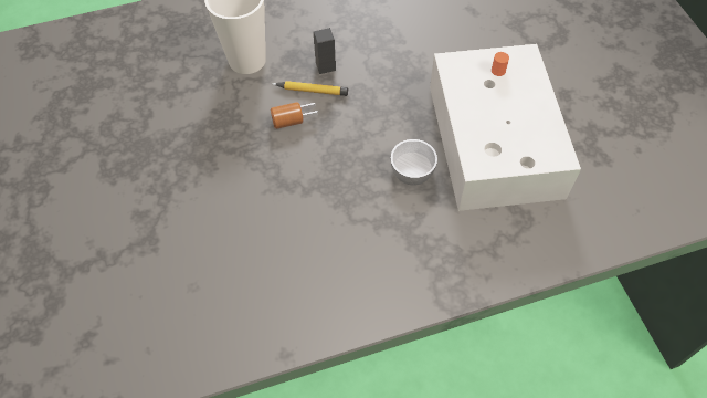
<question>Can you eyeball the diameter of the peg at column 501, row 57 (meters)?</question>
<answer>0.017</answer>
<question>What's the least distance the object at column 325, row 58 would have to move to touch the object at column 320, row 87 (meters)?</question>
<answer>0.022</answer>
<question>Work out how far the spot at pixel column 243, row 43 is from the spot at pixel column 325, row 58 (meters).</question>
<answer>0.100</answer>
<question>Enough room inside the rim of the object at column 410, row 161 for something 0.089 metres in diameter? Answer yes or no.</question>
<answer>No.</answer>
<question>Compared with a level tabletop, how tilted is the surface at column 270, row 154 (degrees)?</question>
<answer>0</answer>
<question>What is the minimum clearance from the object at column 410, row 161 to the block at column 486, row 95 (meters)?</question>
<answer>0.015</answer>
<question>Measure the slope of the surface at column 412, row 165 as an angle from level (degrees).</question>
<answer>0</answer>
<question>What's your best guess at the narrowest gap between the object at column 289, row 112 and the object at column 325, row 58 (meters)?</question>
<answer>0.058</answer>
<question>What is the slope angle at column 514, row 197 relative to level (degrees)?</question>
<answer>90</answer>
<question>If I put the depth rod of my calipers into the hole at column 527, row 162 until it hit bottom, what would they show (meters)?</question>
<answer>0.017</answer>
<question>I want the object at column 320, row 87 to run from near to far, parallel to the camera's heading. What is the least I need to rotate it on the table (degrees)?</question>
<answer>81</answer>
